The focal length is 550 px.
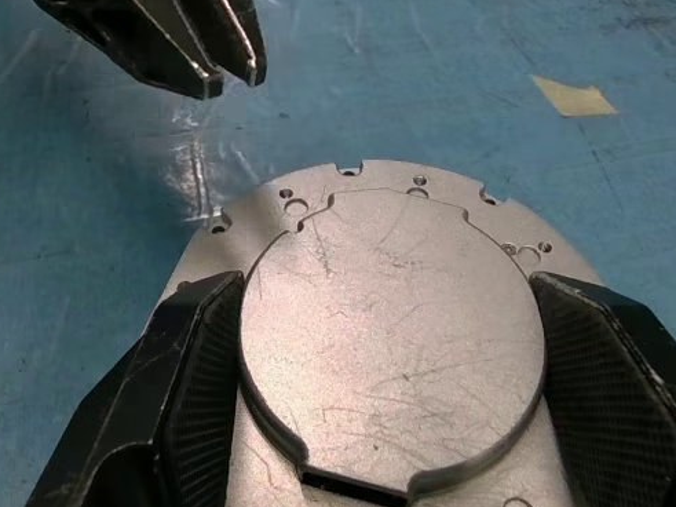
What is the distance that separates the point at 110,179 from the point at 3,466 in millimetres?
91

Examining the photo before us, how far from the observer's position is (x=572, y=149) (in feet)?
0.663

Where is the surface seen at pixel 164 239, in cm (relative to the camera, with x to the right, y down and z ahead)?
(-5.2, -0.4, 16.5)

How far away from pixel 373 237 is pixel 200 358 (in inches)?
1.68

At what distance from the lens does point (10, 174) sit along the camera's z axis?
0.585 ft

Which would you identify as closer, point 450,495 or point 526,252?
point 450,495

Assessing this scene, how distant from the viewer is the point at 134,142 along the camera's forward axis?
187 mm

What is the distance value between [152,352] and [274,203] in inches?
2.01

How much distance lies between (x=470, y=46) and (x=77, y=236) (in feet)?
0.591

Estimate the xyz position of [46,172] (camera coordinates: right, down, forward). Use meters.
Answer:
(-0.098, -0.027, 0.180)

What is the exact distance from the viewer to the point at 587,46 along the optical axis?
24.7cm

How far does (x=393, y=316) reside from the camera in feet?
0.311

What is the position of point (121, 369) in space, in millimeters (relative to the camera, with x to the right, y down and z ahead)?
(-28, 15, 71)

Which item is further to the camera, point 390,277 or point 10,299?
point 10,299

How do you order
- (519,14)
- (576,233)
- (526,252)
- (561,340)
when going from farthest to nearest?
(519,14) > (576,233) > (526,252) > (561,340)

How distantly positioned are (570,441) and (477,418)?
0.016 meters

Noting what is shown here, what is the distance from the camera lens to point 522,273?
0.338 ft

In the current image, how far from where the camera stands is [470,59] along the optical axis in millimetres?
232

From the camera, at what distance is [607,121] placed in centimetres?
21.4

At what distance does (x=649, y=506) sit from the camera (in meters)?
0.067

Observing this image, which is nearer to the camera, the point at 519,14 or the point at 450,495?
the point at 450,495

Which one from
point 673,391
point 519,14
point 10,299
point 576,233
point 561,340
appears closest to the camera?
point 673,391

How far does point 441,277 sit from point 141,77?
67 millimetres
